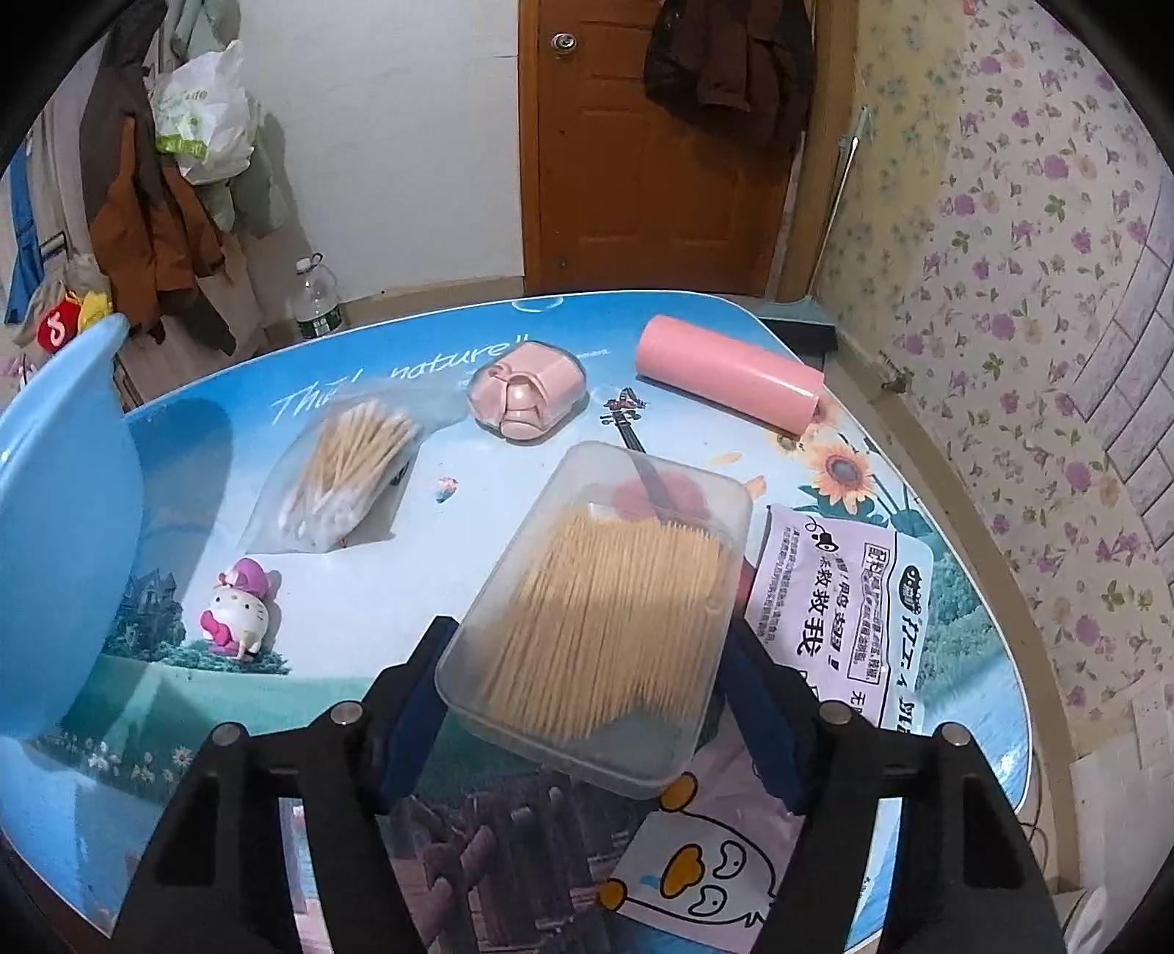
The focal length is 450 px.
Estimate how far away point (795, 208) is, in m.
1.180
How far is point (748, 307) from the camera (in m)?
1.443
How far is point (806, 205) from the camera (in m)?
1.117
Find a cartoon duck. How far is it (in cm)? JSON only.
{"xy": [746, 871], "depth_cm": 8.0}
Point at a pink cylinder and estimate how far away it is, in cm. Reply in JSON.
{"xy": [727, 371], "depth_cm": 18.8}
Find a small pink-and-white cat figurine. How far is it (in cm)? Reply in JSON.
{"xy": [235, 617], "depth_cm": 11.1}
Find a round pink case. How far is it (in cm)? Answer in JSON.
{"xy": [525, 401], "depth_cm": 17.8}
